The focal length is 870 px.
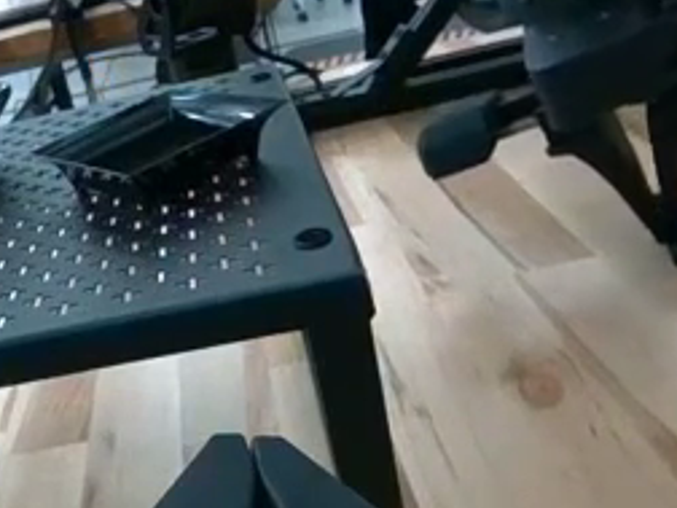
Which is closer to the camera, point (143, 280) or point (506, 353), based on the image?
point (143, 280)

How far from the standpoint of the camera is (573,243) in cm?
49.9

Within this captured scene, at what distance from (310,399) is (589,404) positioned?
0.116m

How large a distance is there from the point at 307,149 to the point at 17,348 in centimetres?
12.5

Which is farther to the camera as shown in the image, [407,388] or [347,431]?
[407,388]

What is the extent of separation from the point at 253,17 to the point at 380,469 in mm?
556

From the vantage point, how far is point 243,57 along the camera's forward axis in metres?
0.726

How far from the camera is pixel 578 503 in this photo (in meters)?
0.316

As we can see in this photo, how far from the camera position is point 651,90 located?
1.299ft

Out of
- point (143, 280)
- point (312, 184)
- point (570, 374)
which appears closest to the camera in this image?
point (143, 280)

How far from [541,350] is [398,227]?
0.554 feet

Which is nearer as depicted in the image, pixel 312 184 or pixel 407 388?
pixel 312 184

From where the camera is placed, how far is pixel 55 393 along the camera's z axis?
433mm

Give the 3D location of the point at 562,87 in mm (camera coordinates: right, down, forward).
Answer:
(91, -69, 396)

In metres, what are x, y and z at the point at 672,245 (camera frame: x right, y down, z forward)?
(0.158, -0.002, 0.457)

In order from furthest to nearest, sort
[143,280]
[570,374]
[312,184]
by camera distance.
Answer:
[570,374]
[312,184]
[143,280]

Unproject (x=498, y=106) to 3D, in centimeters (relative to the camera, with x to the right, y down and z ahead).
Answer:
(7.6, -7.3, 46.3)

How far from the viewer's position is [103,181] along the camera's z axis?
0.276 metres

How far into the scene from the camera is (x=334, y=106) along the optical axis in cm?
76.3

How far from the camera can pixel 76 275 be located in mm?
216

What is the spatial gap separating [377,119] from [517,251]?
294mm

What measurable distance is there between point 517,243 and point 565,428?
0.566 ft

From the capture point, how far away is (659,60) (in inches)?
15.29
